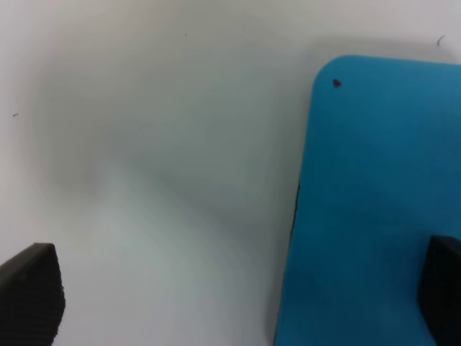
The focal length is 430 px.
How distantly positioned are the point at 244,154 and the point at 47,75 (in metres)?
0.08

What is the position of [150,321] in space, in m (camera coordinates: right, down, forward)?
(-0.028, 0.051, 0.153)

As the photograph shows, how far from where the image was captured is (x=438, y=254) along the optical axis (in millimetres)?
112

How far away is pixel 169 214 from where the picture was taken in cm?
15.3

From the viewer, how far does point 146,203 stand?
0.15 metres

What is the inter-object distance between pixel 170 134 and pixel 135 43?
3.6 cm

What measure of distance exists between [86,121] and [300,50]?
3.23 inches

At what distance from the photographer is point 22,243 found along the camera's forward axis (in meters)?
0.17

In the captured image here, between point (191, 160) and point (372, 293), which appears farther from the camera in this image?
point (191, 160)

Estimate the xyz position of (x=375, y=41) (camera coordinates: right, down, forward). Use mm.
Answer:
(45, -42, 136)

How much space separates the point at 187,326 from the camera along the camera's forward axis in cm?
15.0

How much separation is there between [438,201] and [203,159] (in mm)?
74

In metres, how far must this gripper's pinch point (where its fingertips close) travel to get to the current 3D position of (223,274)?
0.03

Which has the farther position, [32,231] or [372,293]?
[32,231]

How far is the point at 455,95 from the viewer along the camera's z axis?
0.13 meters

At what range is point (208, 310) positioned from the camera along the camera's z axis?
0.484 feet

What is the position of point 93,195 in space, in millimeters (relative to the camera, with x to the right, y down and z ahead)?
(-50, 7, 161)

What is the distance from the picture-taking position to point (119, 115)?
15.9 centimetres

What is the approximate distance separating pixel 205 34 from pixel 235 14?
1.2 cm

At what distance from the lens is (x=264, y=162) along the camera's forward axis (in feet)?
0.47

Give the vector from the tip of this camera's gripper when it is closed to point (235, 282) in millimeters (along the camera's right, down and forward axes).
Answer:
(-2, 5, 26)

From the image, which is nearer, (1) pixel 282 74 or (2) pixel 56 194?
(1) pixel 282 74

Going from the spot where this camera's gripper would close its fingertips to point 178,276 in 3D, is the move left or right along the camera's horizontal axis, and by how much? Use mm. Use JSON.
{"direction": "left", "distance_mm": 22}

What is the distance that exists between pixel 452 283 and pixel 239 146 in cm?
7.4

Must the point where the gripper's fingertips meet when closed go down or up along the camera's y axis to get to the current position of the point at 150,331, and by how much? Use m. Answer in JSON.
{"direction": "down", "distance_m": 0.024}
